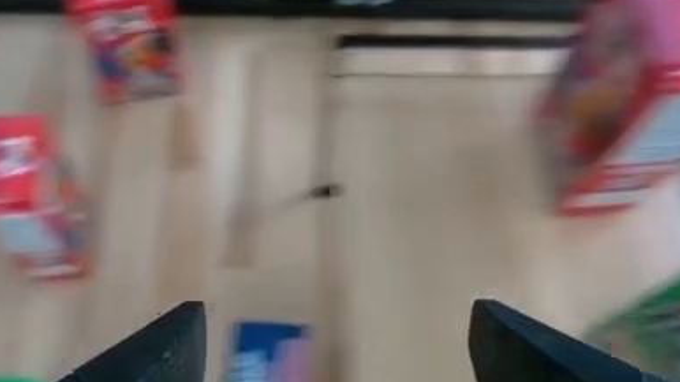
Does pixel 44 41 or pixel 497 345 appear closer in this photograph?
pixel 497 345

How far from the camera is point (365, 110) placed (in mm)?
547

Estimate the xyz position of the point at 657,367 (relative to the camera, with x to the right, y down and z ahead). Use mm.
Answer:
(134, 74, 248)

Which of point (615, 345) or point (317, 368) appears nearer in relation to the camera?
point (615, 345)

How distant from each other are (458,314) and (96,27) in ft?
1.21

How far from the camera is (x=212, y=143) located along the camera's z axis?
1.696 ft

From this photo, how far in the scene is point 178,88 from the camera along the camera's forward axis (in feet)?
1.77

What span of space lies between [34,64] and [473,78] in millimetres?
425

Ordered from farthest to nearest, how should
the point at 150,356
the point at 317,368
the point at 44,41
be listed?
the point at 44,41 > the point at 317,368 > the point at 150,356

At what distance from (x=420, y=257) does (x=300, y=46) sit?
9.71 inches

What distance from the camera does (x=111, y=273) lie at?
447mm

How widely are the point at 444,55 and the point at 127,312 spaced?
381 mm

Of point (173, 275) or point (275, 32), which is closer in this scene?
point (173, 275)

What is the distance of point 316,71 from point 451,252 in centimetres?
21.9

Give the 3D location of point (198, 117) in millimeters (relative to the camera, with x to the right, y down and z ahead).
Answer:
(-131, -68, 531)

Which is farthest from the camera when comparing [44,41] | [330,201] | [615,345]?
[44,41]

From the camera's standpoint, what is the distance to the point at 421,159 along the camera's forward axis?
524 millimetres

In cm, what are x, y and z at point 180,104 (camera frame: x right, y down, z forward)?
(-14.9, -8.0, 53.7)

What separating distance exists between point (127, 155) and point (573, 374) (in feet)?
1.59

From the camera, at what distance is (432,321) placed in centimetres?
44.8

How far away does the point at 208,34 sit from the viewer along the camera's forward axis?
0.58 metres

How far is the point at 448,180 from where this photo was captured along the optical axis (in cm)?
51.5

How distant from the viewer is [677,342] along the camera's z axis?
239mm
